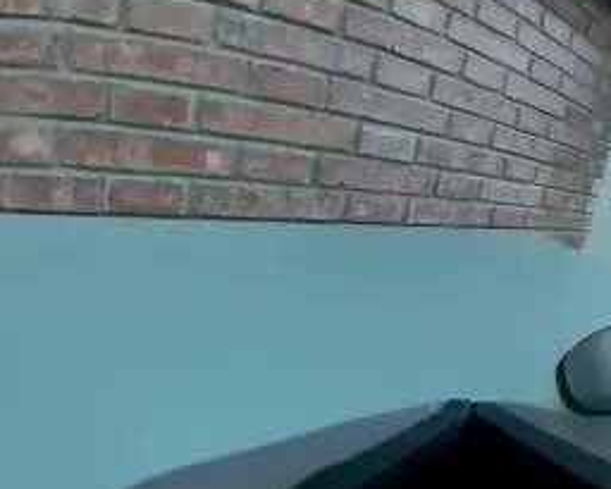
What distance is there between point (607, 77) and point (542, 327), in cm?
distance from point (607, 77) to point (542, 327) is roughly 84.0 cm
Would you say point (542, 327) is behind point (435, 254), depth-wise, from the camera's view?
Nope
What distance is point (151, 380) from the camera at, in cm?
The camera is separated from point (151, 380) by 25.4 cm.
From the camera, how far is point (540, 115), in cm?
The camera depth at point (540, 115) is 65.6 cm.
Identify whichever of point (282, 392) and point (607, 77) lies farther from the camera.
Of point (282, 392) and point (607, 77), the one with the larger depth is point (607, 77).
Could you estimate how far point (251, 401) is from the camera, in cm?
In camera coordinates, point (251, 401) has a depth of 24.5 cm.
